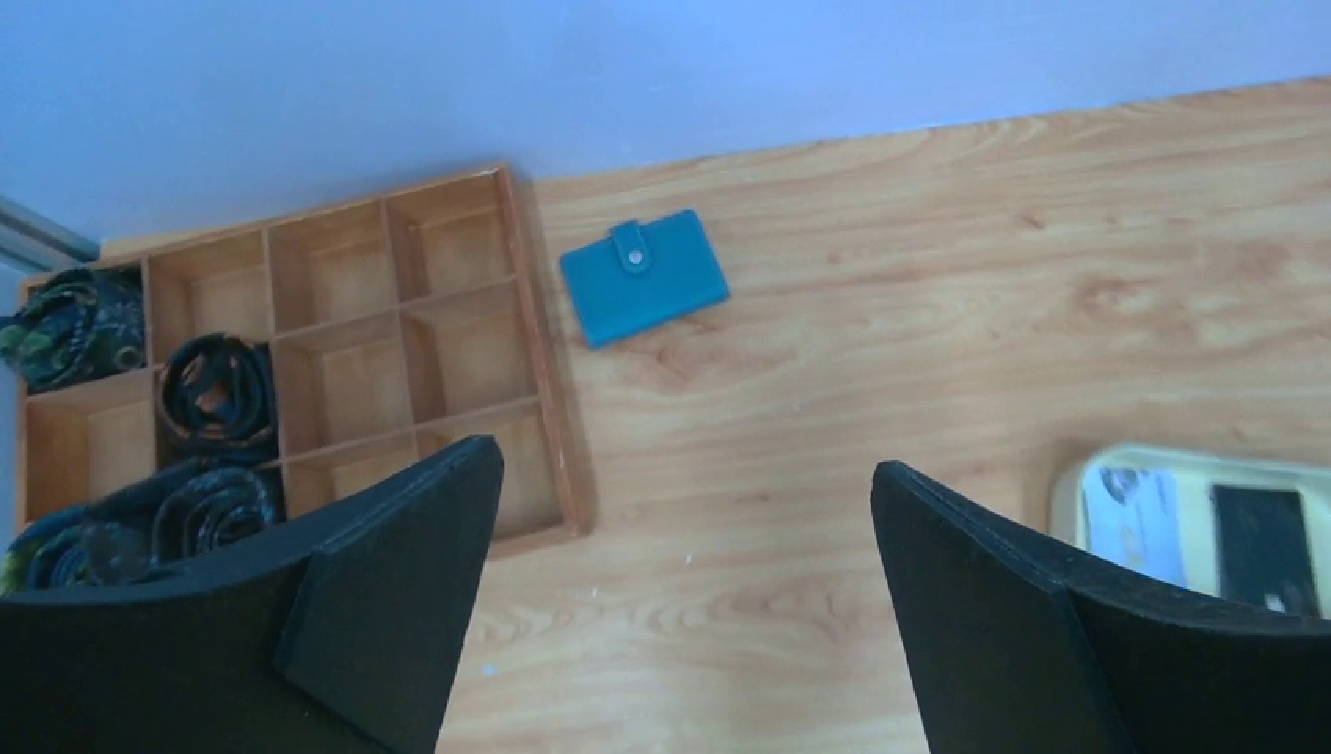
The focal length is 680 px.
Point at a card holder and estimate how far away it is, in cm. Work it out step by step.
Location: (645, 278)
Edge pixels: (572, 300), (710, 247)
Apparent span = sqrt((710 - 572)**2 + (300 - 247)**2) = 148 px
True span ~ 10.4 cm
Distance = focal length * true span / apparent span = 680 * 10.4 / 148 = 47.8 cm
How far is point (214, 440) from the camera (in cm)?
41.5
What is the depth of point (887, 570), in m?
0.138
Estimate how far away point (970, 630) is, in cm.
10.1
